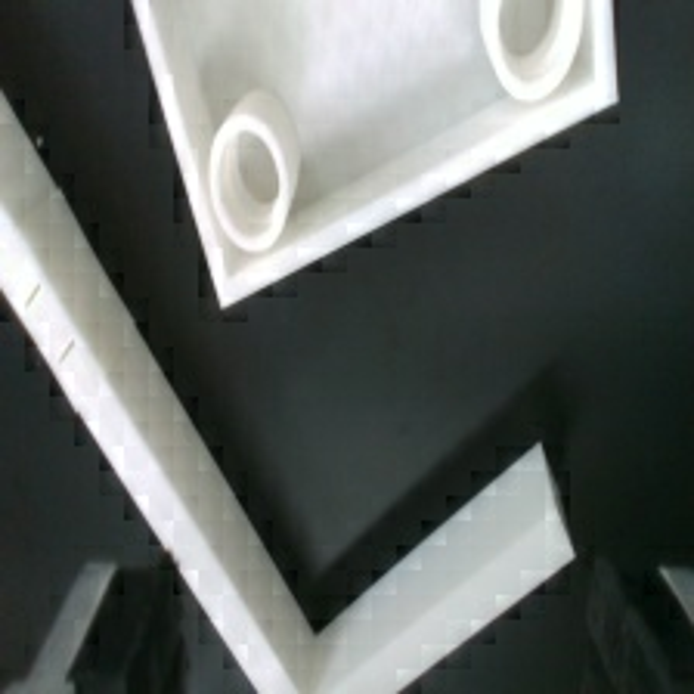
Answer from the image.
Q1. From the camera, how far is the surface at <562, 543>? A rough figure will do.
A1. 9 inches

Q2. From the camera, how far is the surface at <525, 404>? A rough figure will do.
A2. 10 inches

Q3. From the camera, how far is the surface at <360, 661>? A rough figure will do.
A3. 11 inches

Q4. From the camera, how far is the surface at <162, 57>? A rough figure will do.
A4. 8 inches

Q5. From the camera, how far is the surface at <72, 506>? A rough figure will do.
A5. 11 inches

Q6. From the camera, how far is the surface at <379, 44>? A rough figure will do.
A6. 8 inches

